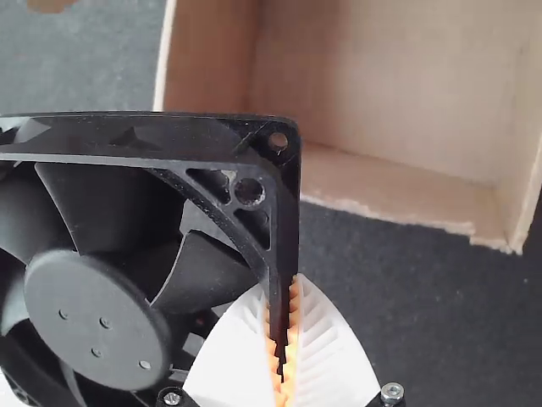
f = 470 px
The estimated depth of the cardboard box at [382, 102] from the camera is 25.0cm.
Taking depth into account, point [388, 117] and point [43, 92] are 27.6cm apart.
For point [447, 17] versus point [478, 294], the deeper object is point [478, 294].
Seen from the camera, point [465, 146] lies at a depth of 23.9cm.
